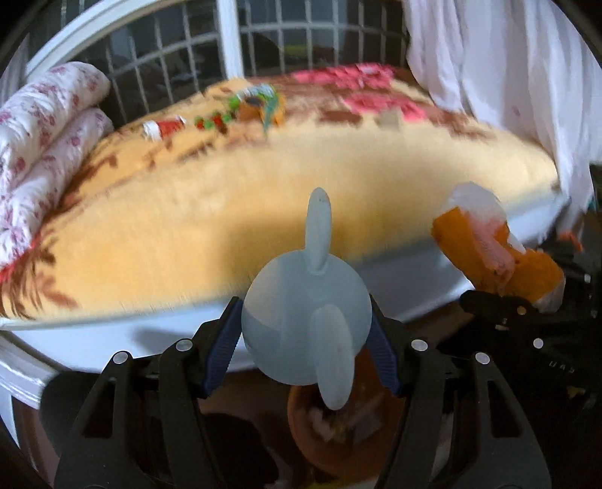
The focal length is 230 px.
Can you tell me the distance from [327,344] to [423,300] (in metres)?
0.495

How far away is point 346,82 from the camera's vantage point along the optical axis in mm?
570

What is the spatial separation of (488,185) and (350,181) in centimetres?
19.7

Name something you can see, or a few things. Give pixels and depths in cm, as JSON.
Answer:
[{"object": "ball toy", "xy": [304, 330], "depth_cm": 7.6}, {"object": "bed", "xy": [338, 210], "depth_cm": 19.2}]

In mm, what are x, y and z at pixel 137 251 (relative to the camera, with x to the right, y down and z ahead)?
(-141, 6, 162)

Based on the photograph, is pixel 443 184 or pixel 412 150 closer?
pixel 443 184

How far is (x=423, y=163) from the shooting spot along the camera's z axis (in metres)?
0.247

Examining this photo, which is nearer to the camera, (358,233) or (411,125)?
(358,233)

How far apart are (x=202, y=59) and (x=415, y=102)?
727 millimetres

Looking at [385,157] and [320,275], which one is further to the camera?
[385,157]

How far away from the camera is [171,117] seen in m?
0.456

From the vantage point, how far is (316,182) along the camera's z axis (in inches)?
8.38

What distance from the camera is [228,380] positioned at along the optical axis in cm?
50.0

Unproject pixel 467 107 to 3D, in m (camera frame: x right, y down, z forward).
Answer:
(0.501, -0.416, 0.471)

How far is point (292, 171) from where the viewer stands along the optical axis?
0.225 meters

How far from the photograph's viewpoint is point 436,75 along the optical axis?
44.3cm

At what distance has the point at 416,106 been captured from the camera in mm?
457

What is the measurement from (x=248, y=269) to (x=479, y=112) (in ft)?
2.507
